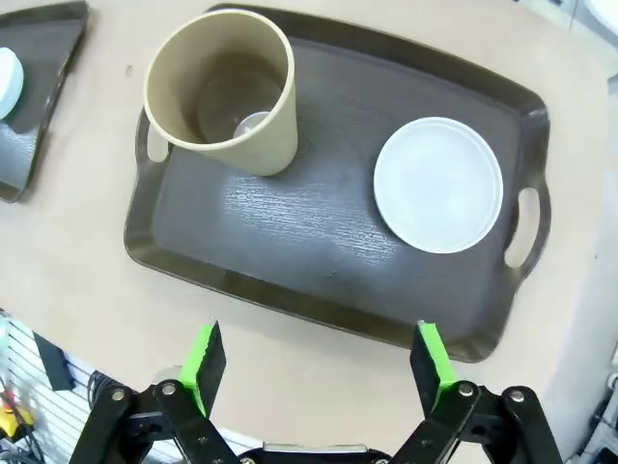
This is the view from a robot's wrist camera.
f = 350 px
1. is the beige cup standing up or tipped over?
it's standing upright.
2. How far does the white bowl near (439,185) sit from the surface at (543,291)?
17.4 centimetres
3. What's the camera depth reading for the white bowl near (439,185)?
32.1 centimetres
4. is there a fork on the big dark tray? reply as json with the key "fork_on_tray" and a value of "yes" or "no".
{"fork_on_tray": "no"}
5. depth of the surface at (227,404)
34.6 centimetres
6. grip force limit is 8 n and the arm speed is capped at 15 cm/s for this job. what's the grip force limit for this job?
the grip force limit is 8 n.
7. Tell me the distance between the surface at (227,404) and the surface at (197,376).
28.3 centimetres
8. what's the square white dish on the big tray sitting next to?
the white dish is actually round, and it shares the tray with a beige cup.
